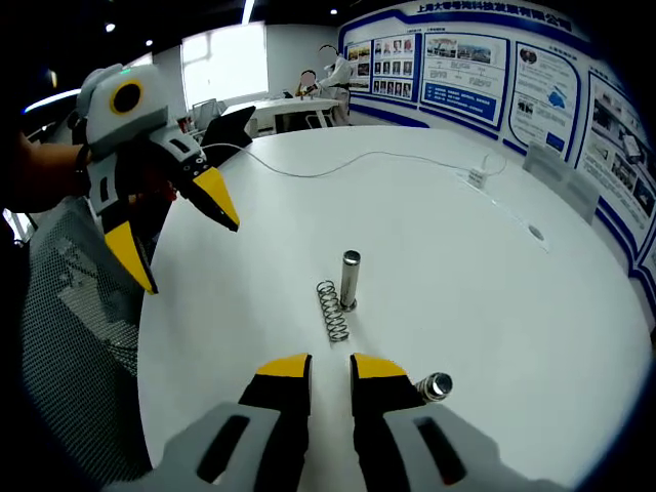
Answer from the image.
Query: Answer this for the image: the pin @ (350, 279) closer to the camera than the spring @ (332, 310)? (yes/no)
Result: Yes.
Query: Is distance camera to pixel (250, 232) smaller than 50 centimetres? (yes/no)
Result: Yes.
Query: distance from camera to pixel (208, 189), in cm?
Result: 11.8
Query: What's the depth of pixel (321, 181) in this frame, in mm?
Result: 341
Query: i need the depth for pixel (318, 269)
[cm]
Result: 20.7
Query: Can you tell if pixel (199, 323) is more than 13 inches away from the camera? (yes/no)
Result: No.
